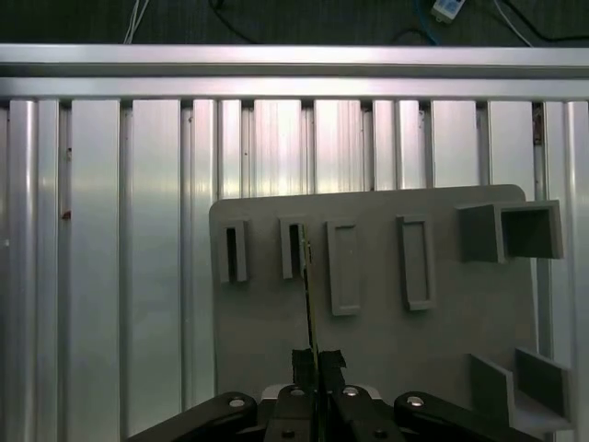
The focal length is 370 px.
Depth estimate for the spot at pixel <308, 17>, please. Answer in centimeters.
That's 108.9 cm.
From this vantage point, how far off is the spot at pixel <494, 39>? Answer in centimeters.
Roughly 111.8 cm.
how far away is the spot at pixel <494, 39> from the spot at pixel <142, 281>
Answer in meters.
My estimate is 1.296 m.
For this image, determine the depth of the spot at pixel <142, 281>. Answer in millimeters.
Roughly 236 mm.
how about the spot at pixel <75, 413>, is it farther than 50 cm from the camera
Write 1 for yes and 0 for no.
0
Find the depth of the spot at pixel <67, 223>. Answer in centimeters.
It's 24.1 cm away.
